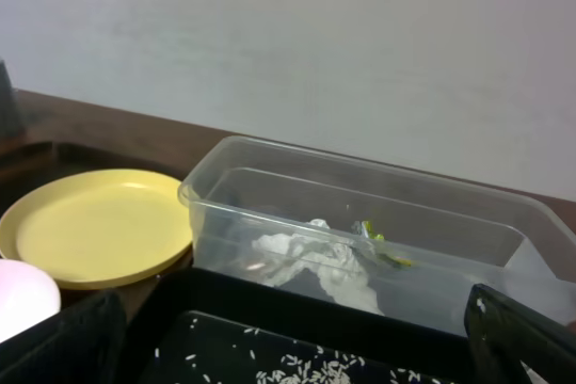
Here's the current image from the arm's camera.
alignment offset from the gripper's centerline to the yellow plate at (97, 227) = 197 millimeters to the left, 110 millimeters down.
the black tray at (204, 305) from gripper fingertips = 206 millimeters.
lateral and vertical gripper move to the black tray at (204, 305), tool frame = 69 millimeters to the left, 130 millimeters down.
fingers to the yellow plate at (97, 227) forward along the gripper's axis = 232 millimeters.
